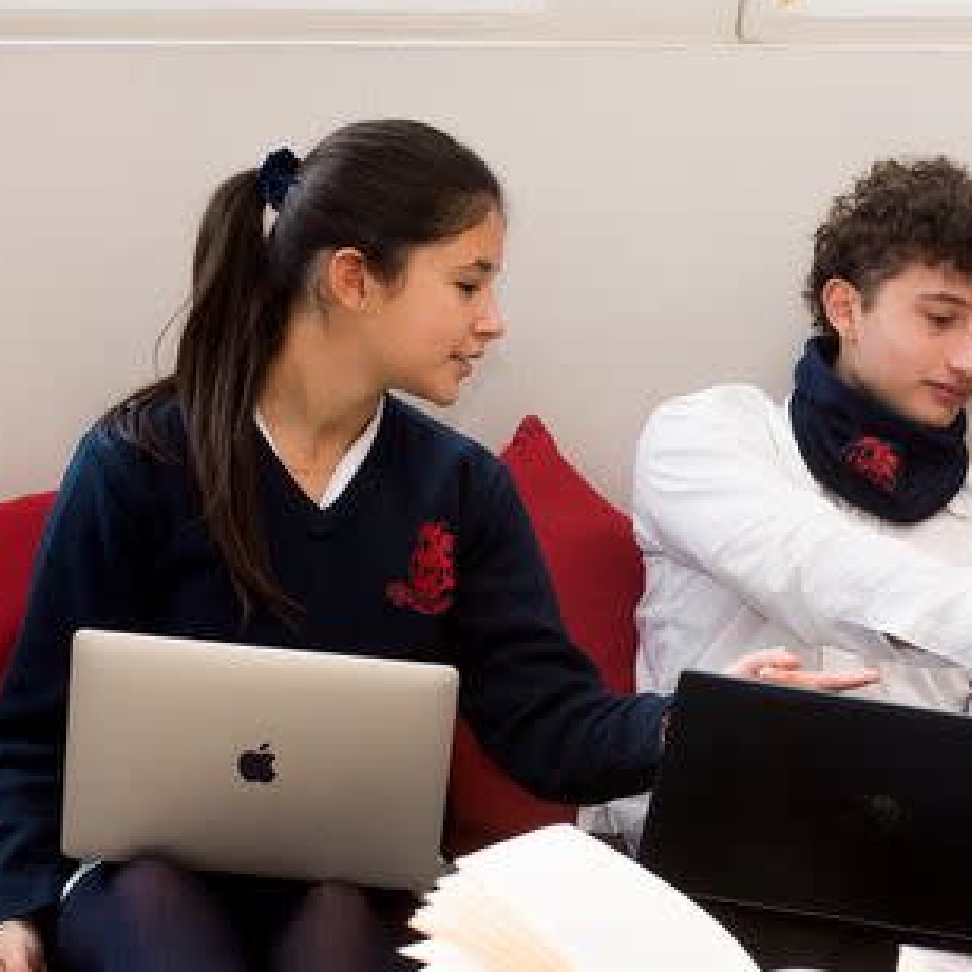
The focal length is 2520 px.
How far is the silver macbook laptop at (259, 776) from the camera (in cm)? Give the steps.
Endpoints: (65, 746), (451, 776)
Physical size ≈ 30.4 cm
Size in pixels = √((451 - 65)² + (776 - 746)²) = 387 px
Depth = focal length · physical size / size in pixels = 2520 · 30.4 / 387 = 198.0 cm
